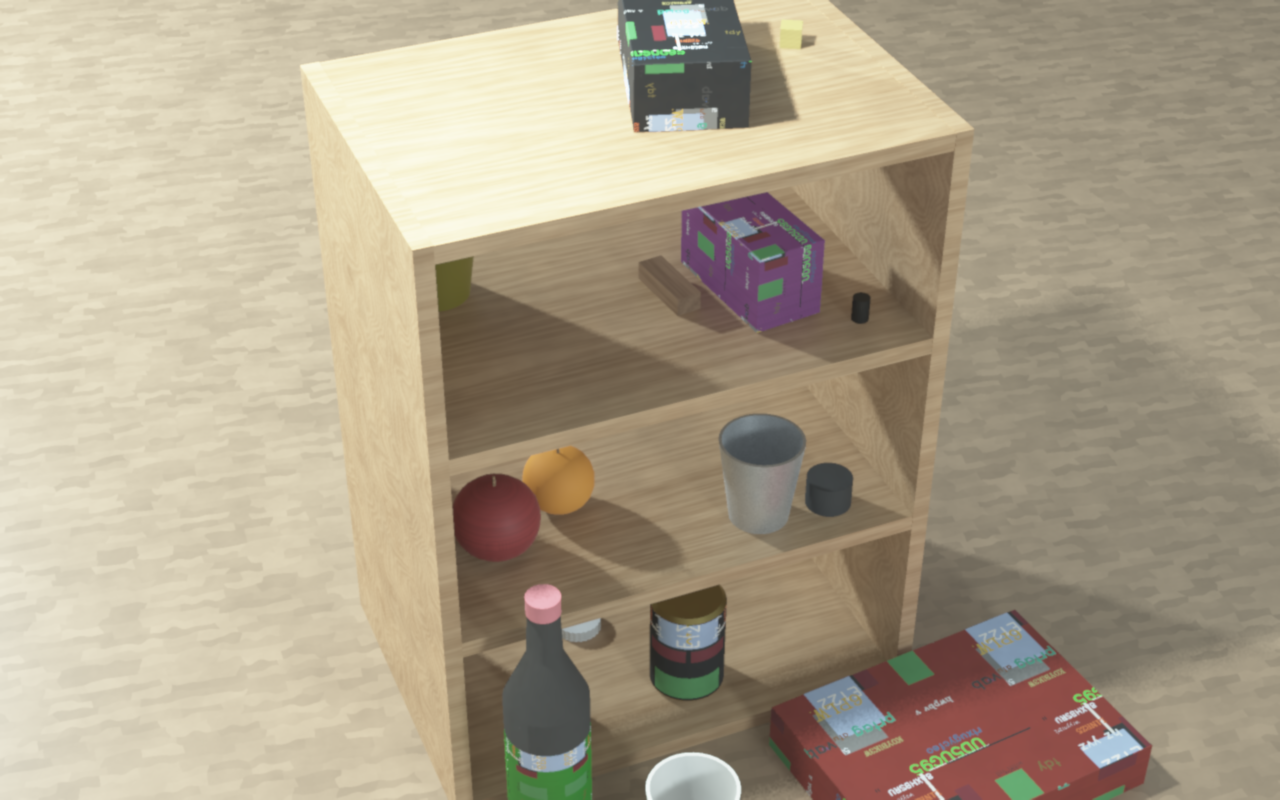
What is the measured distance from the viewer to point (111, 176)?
274.9cm

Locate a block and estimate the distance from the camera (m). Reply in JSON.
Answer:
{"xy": [669, 285], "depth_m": 1.735}

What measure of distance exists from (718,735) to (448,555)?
1.347 ft

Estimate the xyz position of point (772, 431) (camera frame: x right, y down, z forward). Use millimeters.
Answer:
(123, 29, 1806)

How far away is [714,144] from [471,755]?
654 millimetres

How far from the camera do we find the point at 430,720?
1.820m

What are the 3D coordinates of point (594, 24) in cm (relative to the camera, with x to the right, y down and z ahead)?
(-4.1, -33.5, 173.5)

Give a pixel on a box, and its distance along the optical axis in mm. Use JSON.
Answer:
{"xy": [755, 259], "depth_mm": 1667}

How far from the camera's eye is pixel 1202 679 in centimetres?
196.1

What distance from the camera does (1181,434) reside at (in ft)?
7.488

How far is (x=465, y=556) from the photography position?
69.91 inches

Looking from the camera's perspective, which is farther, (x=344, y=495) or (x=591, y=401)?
(x=344, y=495)

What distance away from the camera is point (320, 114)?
1637 mm

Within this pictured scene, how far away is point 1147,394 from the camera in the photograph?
234.5cm

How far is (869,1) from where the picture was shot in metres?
3.210

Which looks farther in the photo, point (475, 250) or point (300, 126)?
point (300, 126)

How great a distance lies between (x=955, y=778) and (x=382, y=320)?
2.211 feet

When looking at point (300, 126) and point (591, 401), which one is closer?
point (591, 401)

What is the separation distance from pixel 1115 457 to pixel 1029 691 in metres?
0.466
